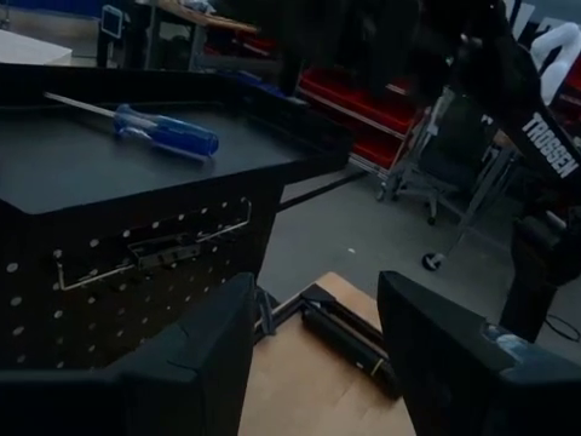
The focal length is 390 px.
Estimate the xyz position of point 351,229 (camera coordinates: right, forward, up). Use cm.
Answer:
(44.9, 291.8, -8.5)

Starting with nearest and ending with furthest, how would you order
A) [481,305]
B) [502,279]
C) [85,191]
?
[85,191] < [481,305] < [502,279]

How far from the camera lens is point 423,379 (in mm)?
80

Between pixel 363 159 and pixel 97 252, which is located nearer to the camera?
pixel 97 252

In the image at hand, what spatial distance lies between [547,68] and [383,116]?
4.752 ft

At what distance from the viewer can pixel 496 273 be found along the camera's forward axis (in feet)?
9.79

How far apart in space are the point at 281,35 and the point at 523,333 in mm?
537

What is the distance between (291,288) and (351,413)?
1.50m

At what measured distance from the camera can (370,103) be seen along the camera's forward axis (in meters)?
3.52

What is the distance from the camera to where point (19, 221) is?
0.17 metres

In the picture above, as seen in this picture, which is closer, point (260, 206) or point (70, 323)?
point (70, 323)

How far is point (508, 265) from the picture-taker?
3.15 metres

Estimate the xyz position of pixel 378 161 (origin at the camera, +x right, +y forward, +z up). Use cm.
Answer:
(80.1, 362.1, 51.6)

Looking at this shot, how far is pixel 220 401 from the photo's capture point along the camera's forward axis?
7.0cm

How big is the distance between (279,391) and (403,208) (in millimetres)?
3120

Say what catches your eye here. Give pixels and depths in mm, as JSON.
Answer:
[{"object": "blue-handled screwdriver", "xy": [150, 125], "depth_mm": 346}]

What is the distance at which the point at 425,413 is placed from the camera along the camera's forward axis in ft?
0.26

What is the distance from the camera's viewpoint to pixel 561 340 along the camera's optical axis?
2.48 meters
